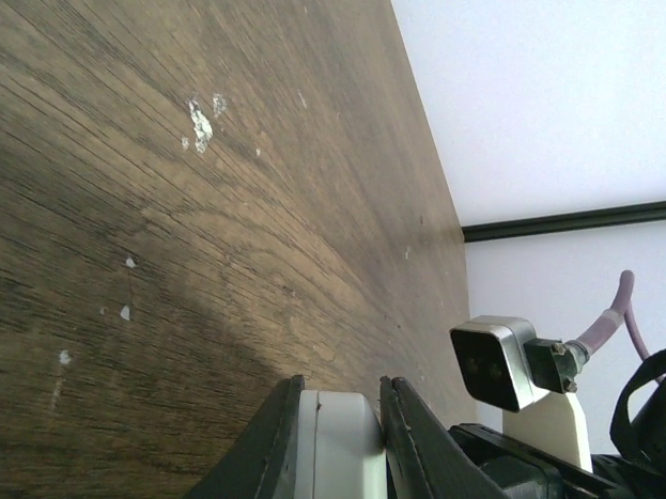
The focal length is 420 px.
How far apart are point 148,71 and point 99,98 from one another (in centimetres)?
2.0

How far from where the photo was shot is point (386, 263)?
12.27 inches

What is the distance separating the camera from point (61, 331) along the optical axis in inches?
3.27

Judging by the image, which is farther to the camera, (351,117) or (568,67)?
(568,67)

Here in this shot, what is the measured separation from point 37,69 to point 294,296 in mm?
114

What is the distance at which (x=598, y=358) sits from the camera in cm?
74.8

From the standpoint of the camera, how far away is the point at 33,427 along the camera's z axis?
0.08 m

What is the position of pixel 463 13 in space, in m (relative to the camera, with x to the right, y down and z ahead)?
(0.158, -0.287, 0.502)

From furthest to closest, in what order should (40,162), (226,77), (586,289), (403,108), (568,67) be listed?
(586,289) → (568,67) → (403,108) → (226,77) → (40,162)

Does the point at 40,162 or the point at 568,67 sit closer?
the point at 40,162

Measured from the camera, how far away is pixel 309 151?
0.21 m

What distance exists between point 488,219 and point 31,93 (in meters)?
0.91

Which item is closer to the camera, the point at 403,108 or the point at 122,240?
the point at 122,240

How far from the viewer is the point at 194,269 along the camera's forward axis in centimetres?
12.0

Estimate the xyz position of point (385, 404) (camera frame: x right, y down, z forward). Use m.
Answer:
(0.010, 0.031, 0.082)

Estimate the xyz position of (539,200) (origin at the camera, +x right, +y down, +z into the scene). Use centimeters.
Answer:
(41.4, -9.8, 82.9)

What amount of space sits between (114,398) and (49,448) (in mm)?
15

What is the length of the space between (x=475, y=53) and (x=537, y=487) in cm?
53.3

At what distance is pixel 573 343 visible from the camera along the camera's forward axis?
19.1 centimetres

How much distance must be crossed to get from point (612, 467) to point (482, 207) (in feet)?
2.29

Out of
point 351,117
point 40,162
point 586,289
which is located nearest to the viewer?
point 40,162

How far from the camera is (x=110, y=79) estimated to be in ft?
0.33

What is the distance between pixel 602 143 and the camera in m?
0.68
